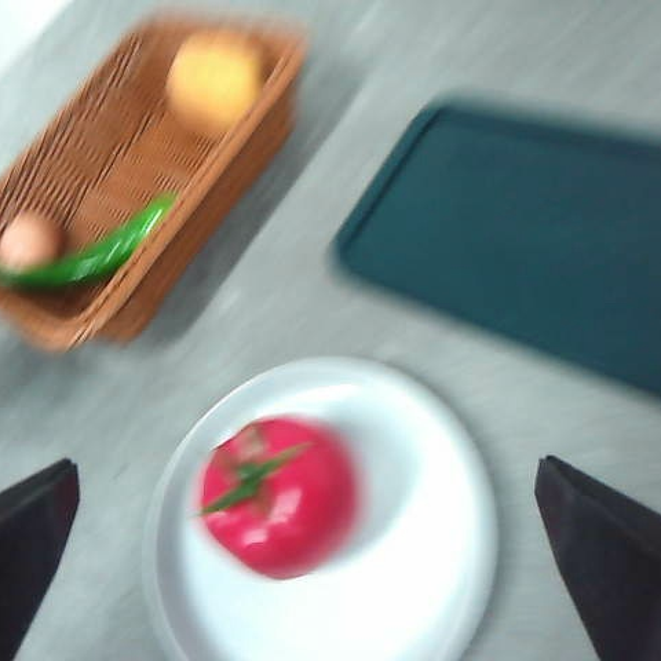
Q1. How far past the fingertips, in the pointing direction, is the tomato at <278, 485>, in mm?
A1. approximately 143 millimeters

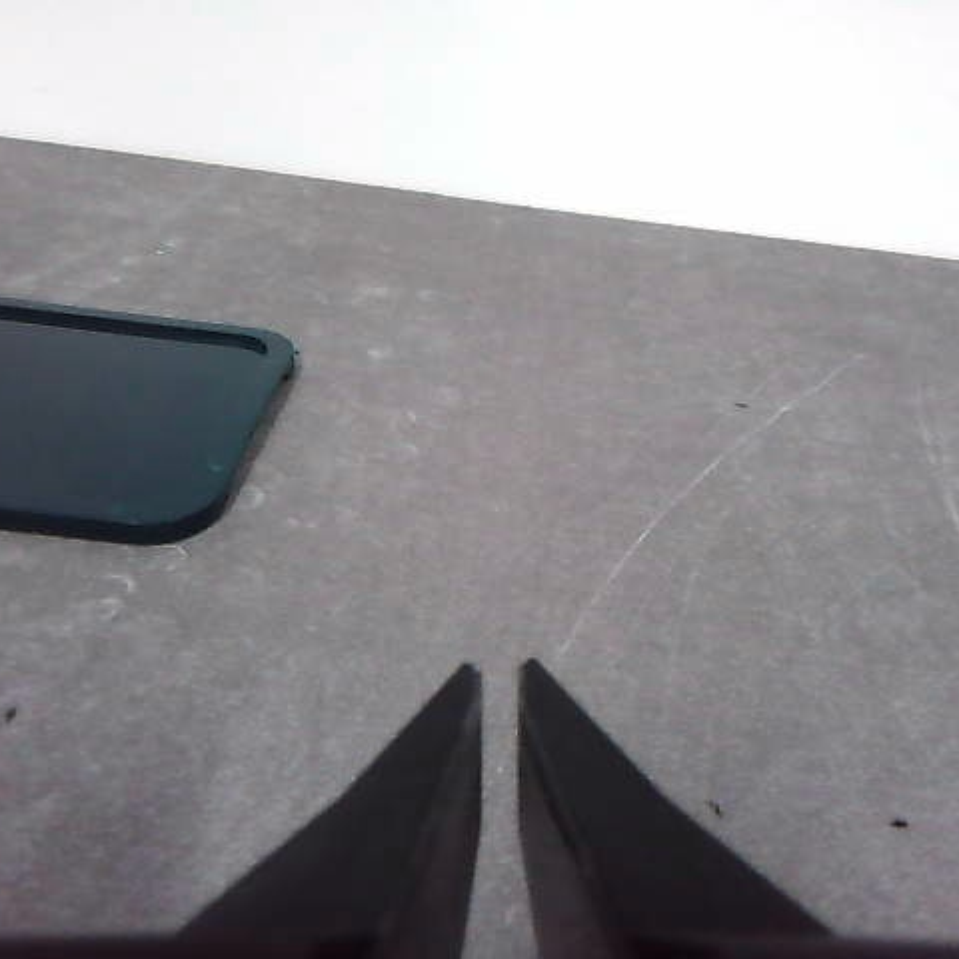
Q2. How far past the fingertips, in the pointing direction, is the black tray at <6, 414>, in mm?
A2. approximately 242 millimeters

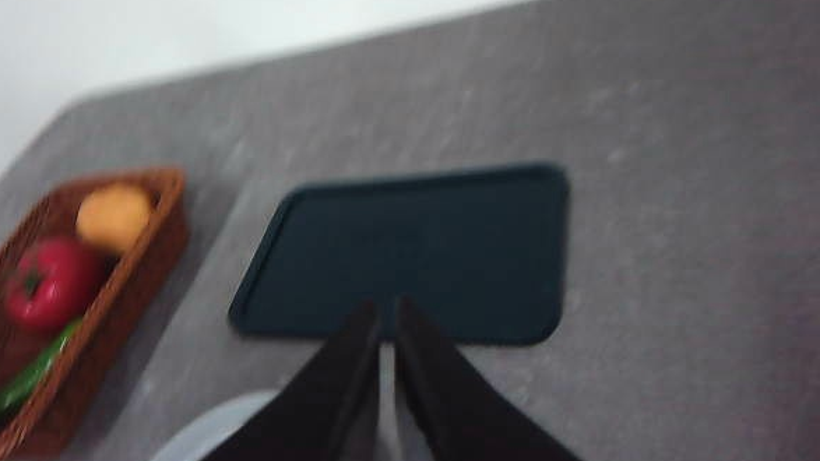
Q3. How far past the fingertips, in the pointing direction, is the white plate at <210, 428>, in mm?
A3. approximately 236 millimeters

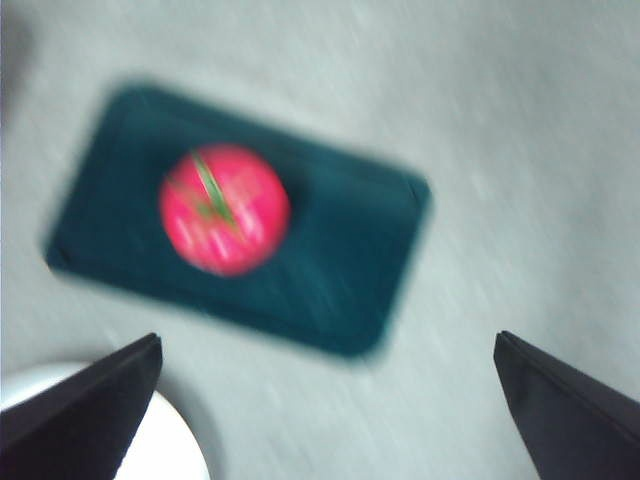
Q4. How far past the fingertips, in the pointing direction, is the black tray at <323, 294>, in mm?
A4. approximately 204 millimeters

